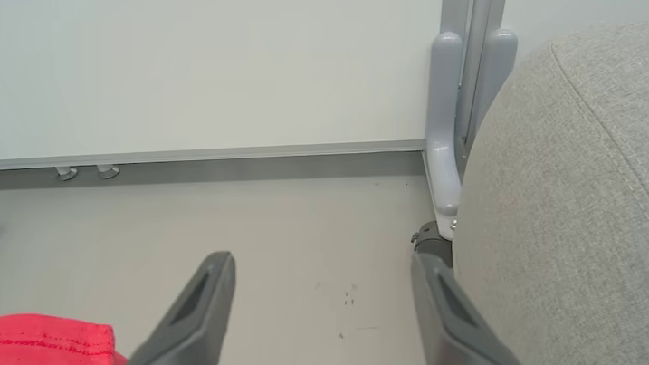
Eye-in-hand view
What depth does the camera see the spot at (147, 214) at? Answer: Maybe 78.1 cm.
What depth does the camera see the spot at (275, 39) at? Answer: Maybe 66.2 cm.
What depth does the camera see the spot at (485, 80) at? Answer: Maybe 66.2 cm.
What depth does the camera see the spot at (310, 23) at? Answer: Maybe 64.7 cm.
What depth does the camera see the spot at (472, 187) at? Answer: Maybe 41.7 cm.
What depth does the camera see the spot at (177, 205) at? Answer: Maybe 79.5 cm.
